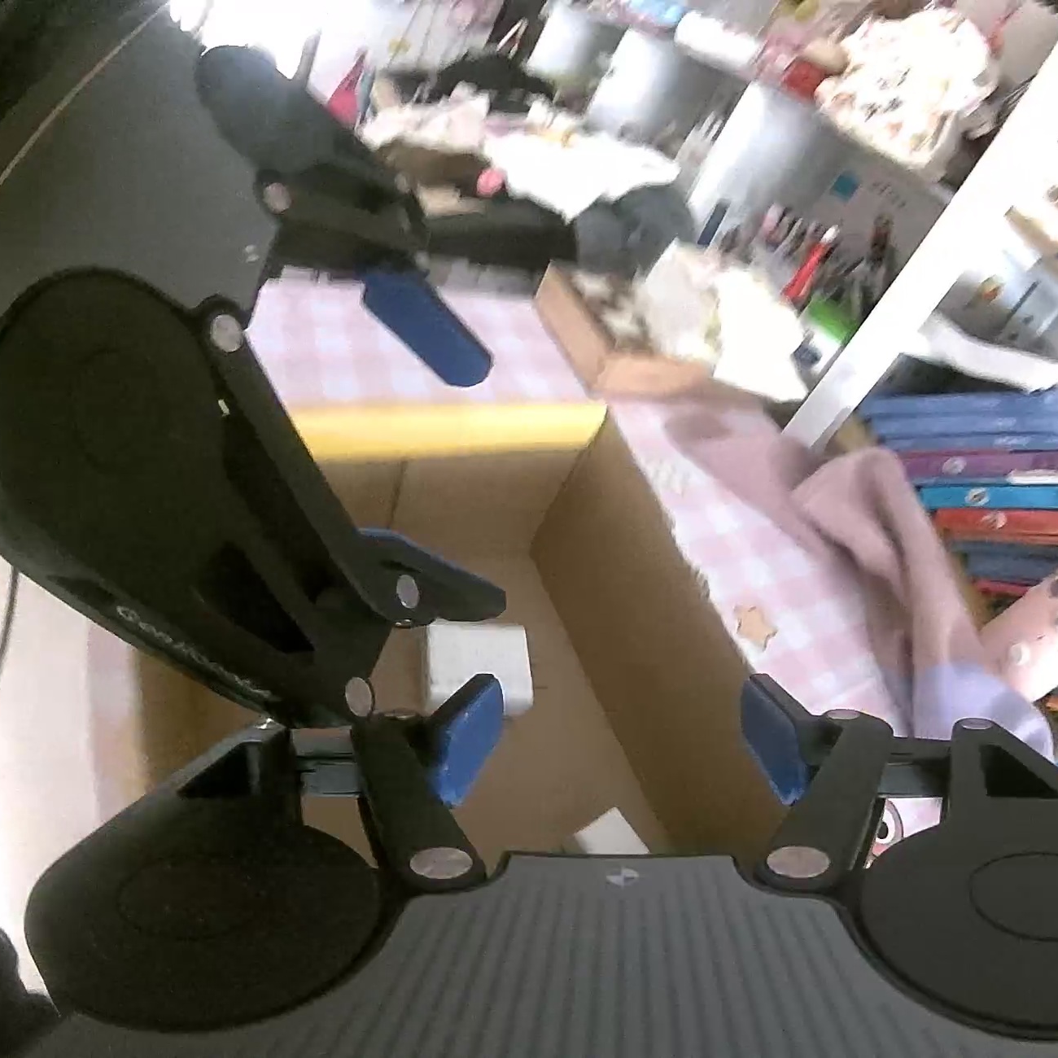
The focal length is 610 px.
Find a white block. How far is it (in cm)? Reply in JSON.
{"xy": [456, 652], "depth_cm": 27.6}
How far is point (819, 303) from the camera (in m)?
0.657
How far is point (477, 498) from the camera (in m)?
0.298
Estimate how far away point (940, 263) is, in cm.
43.2
